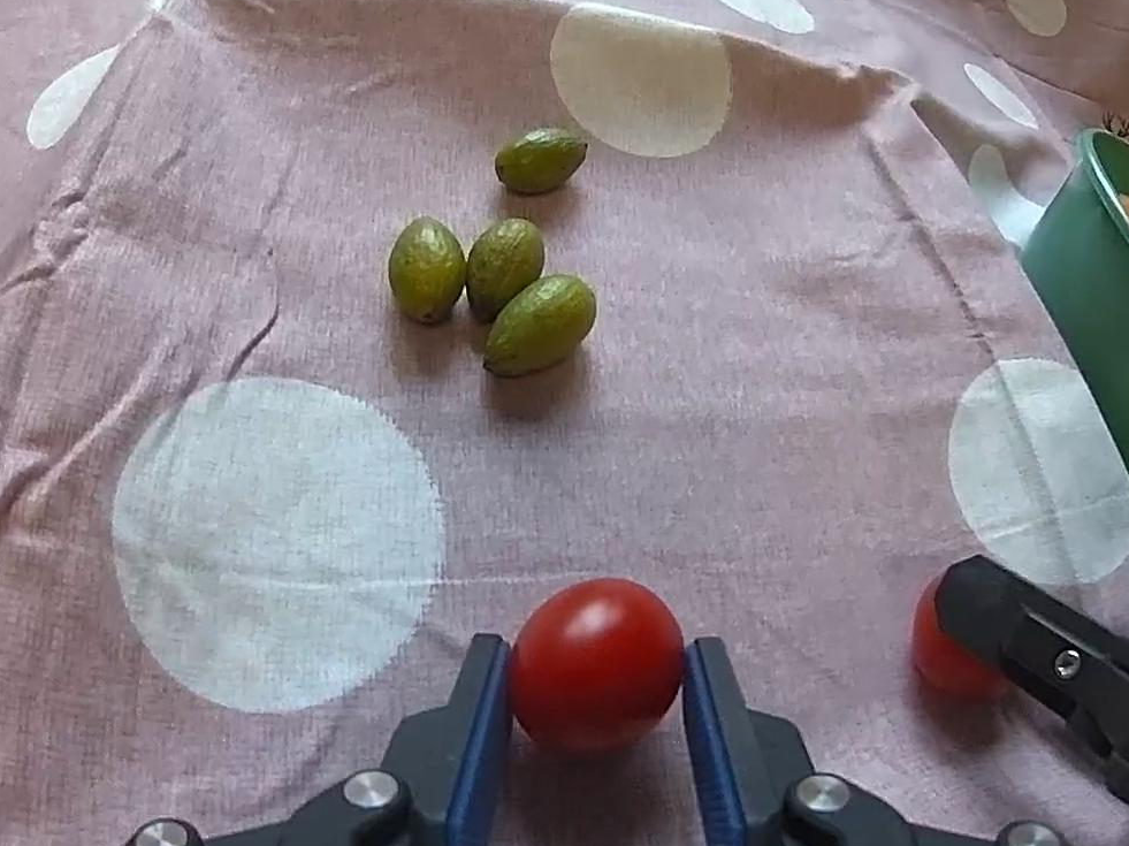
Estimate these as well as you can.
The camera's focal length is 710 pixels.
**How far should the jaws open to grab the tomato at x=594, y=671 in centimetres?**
2.8

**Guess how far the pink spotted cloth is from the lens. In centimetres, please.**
10.3

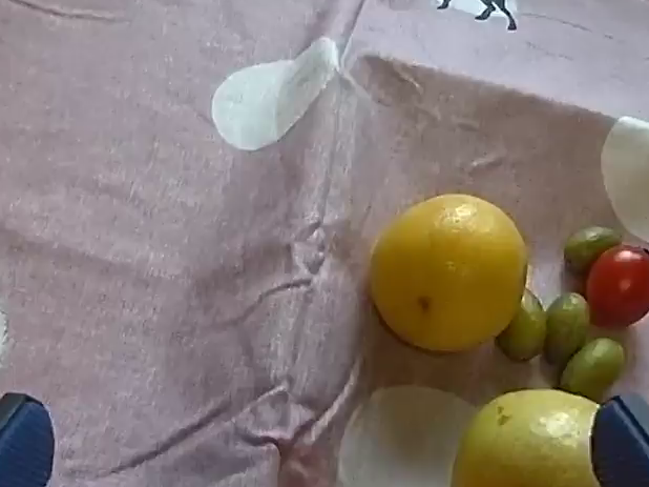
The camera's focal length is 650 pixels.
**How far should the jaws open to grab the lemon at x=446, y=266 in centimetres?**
5.1

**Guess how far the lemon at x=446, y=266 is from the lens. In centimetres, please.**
19.5

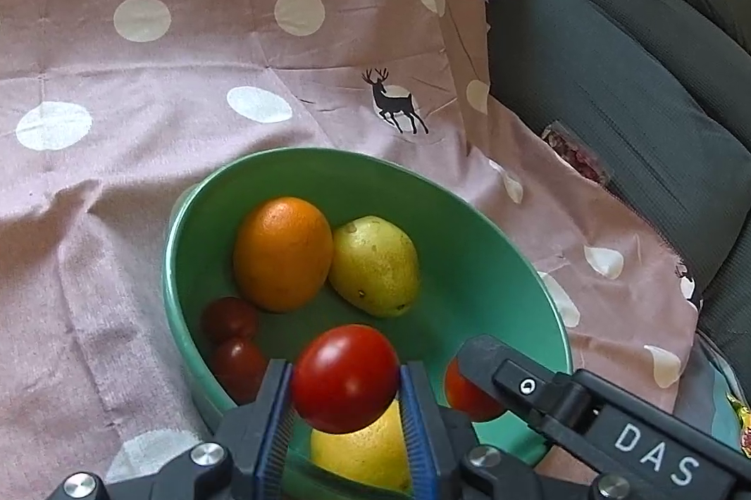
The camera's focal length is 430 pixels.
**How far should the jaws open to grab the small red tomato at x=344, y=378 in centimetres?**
3.1

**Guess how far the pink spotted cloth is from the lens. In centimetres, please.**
30.7

